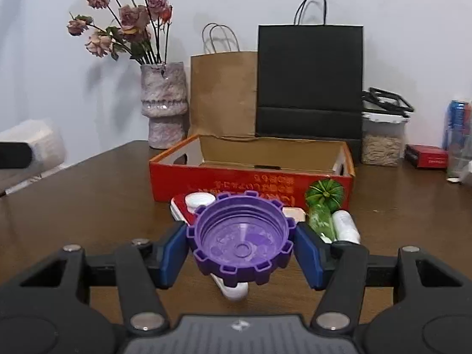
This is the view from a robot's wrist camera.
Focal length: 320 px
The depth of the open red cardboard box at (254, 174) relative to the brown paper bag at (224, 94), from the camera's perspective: closer.
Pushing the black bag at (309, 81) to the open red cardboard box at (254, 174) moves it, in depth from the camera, closer
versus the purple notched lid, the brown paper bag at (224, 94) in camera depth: farther
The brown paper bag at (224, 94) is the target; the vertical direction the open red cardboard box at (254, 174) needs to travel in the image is up.
